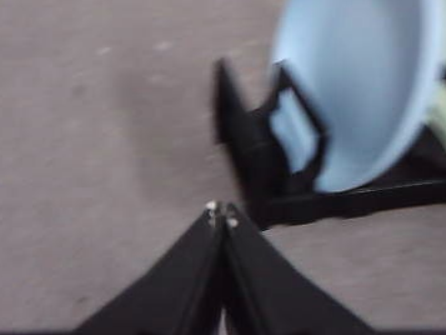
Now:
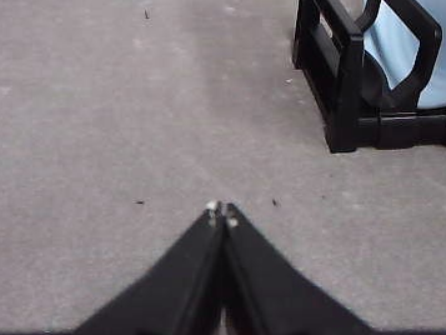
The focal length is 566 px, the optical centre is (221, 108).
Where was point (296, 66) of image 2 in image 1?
[217, 143]
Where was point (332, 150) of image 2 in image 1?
hidden
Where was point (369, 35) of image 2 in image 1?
[279, 112]
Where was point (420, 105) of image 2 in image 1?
[320, 188]
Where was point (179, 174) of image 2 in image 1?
[116, 267]
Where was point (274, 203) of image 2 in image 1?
hidden
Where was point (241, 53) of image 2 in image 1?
[169, 128]
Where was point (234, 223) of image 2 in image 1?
on the gripper
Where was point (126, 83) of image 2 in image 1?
[64, 170]
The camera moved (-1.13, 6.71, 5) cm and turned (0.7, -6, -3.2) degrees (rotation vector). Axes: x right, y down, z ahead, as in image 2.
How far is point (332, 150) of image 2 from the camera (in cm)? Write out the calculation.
Same point in image 1: hidden, so can't triangulate
Depth by eye ≈ 34.5 cm
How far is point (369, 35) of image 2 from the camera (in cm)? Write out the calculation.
Same point in image 1: (279, 112)
Lens distortion: small
Without the rotation = (279, 112) rotated by (-0.7, 6, 3.2) degrees = (339, 124)
Parallax in y = 124 - 35 = 89 px
Pixels from centre = 124 - 108 = 16 px
Depth = (focal length · move down - pixels from centre · move ahead) / parallax = (566 · 6.71 - 16 · 5) / 89 = (3797.86 - 80) / 89 = 3717.86 / 89 = 41.8 cm
